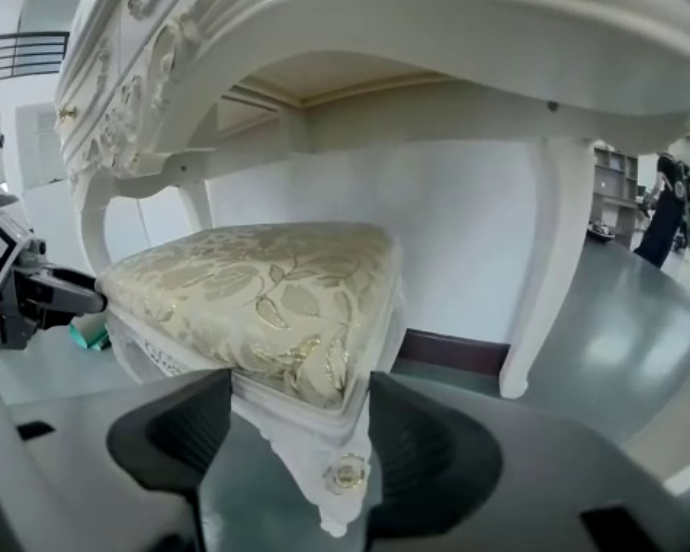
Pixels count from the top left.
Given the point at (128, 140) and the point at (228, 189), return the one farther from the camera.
The point at (228, 189)

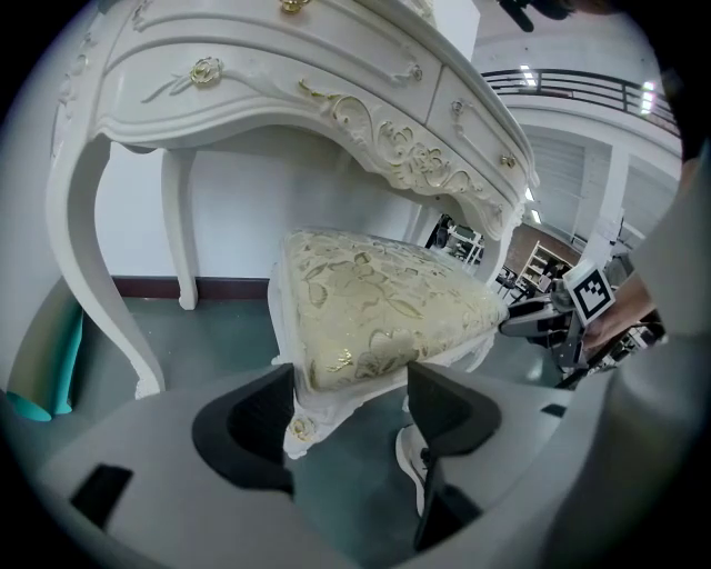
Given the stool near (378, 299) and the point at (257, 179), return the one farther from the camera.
The point at (257, 179)

